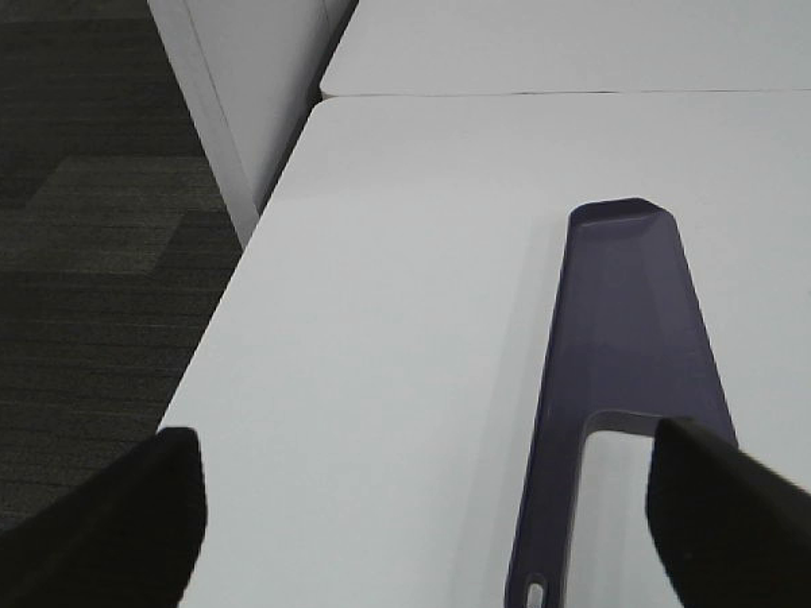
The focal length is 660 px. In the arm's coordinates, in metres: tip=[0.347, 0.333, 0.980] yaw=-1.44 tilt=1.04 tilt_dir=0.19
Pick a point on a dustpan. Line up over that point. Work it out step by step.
Dustpan: at (621, 337)
Going straight down, the gripper lands: below the image
Error right in the image ≈ 0.117 m
Error up in the image ≈ 0.216 m
Image right, in the arm's axes = (cos(yaw), sin(yaw)) = (cos(-1.44), sin(-1.44)) = (0.130, -0.991)
Image up, in the arm's axes = (-sin(yaw), cos(yaw)) = (0.991, 0.130)
Move = error right * image right + error up * image up = 0.117 * (0.130, -0.991) + 0.216 * (0.991, 0.130) = (0.229, -0.088) m
Goal = tip + move = (0.347, 0.333) + (0.229, -0.088) = (0.576, 0.245) m
Distance to move = sqrt(0.229^2 + (-0.088)^2) = 0.245 m
Lined up to begin with (within 0.02 m)? 0.245 >= 0.02, so no
